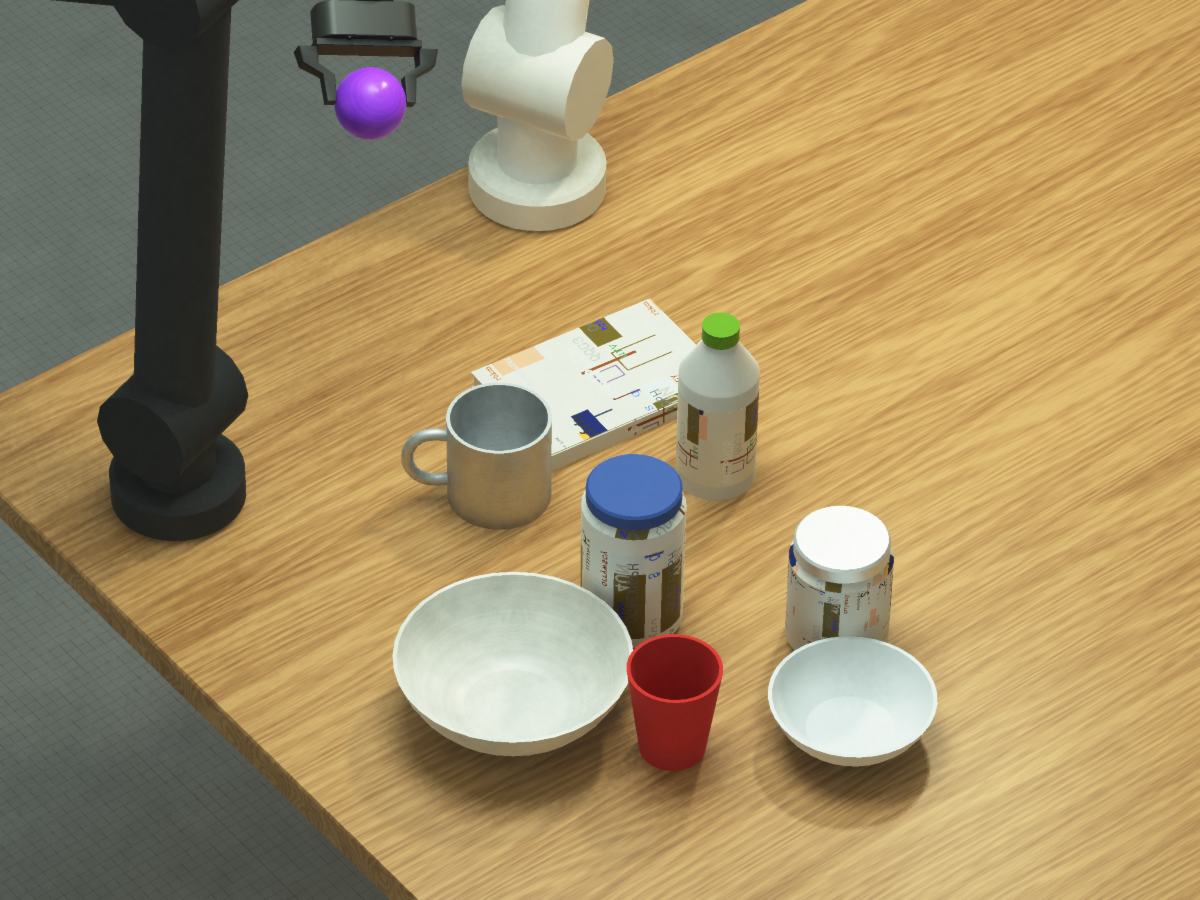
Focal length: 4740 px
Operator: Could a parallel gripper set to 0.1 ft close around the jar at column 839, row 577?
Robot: No
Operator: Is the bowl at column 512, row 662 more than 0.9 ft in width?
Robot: No
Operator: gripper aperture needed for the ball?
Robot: Approximately 0.2 ft
